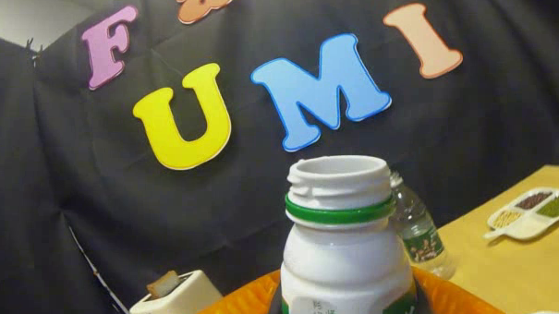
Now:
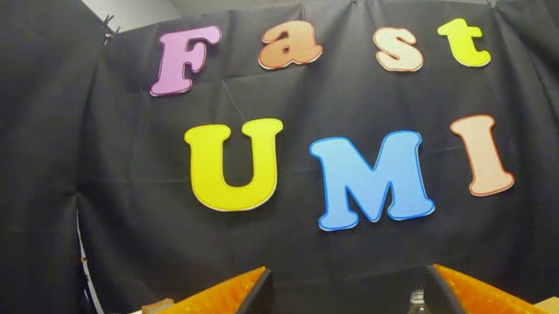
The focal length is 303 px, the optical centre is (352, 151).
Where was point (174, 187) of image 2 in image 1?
[140, 164]
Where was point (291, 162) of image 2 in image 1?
[238, 97]
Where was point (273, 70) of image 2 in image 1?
[195, 23]
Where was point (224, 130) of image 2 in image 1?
[167, 92]
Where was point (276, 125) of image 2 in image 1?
[213, 68]
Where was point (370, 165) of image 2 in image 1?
[315, 76]
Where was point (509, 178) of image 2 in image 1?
[456, 55]
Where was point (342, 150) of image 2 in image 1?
[282, 69]
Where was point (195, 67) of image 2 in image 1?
[122, 48]
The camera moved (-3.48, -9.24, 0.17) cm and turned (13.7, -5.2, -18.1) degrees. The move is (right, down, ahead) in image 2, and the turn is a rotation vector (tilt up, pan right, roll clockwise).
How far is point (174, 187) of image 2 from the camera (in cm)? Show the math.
In image 1: (140, 164)
Lens distortion: too large to triangulate
Depth by eye ≈ 78.6 cm
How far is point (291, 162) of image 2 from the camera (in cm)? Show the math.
In image 1: (238, 97)
Lens distortion: too large to triangulate
Depth by eye ≈ 85.8 cm
